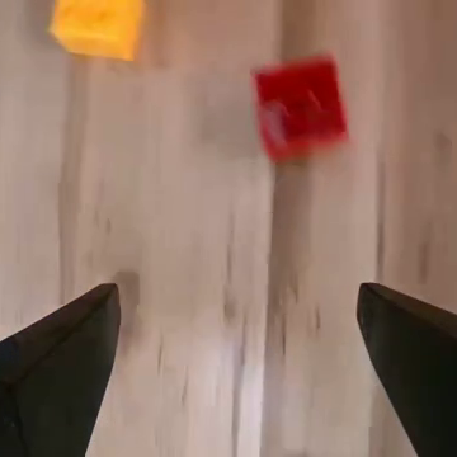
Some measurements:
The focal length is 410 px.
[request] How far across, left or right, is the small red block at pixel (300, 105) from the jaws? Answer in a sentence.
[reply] It comes to 26mm to the right.
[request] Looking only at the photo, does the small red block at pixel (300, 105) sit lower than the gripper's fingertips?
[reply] No.
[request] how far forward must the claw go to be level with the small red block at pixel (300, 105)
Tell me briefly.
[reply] Around 70mm to go.
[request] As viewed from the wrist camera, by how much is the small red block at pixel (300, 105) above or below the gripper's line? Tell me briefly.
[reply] Estimate: 44mm up.
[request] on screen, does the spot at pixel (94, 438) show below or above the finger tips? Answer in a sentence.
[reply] The spot at pixel (94, 438) appears below the finger tips in the 2D image.
